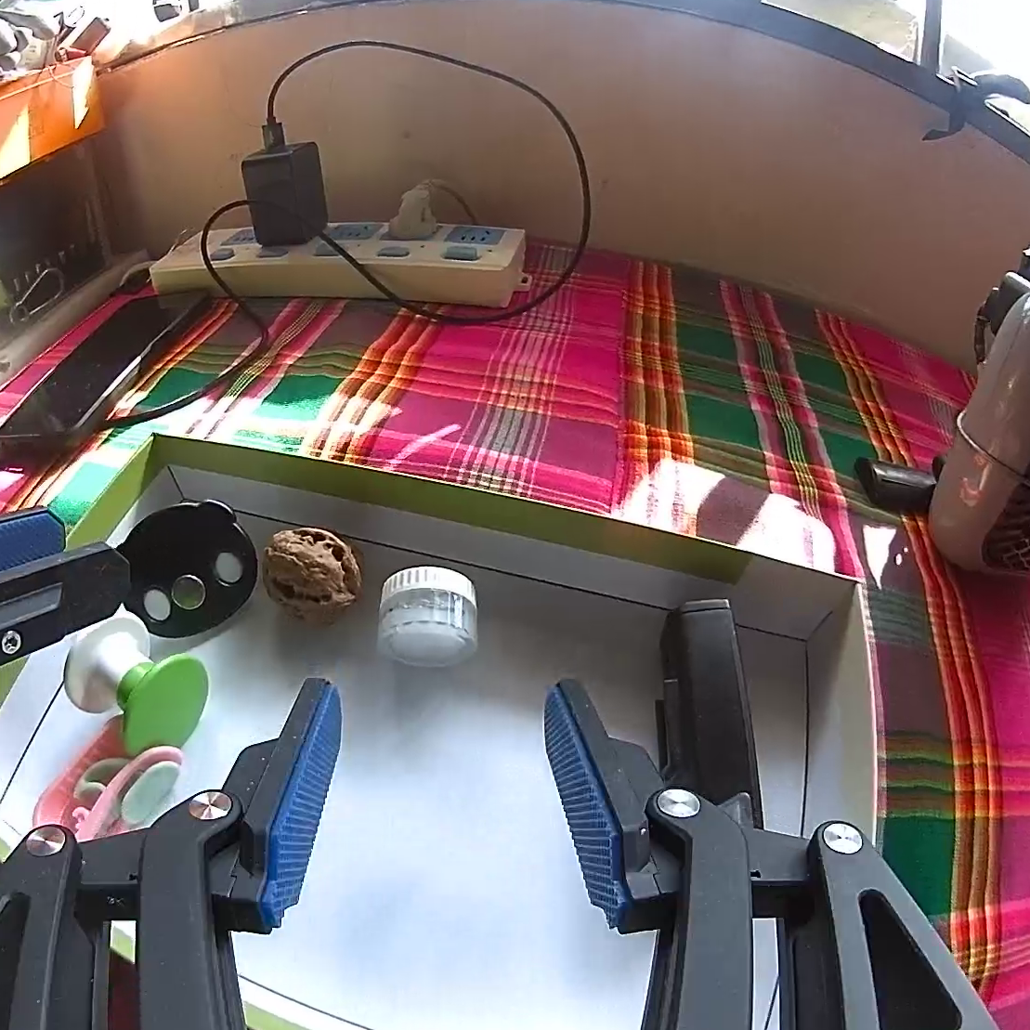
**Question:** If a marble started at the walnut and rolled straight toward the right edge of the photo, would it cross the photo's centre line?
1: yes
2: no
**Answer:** 1

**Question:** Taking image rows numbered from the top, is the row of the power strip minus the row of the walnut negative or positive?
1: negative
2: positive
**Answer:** 1

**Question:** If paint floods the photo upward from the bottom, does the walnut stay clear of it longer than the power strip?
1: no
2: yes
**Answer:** 1

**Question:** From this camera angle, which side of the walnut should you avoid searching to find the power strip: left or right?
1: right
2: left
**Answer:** 2

